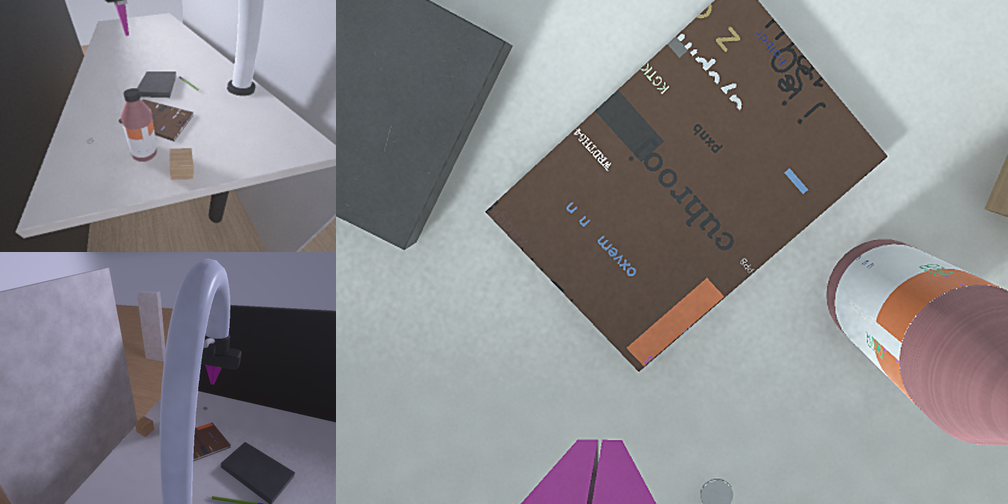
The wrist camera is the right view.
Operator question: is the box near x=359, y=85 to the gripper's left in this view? Yes.
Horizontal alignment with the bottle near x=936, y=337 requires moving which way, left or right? Right.
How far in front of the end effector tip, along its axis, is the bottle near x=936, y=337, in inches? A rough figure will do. 4 inches.
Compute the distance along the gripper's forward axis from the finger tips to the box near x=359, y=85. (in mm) 199 millimeters.
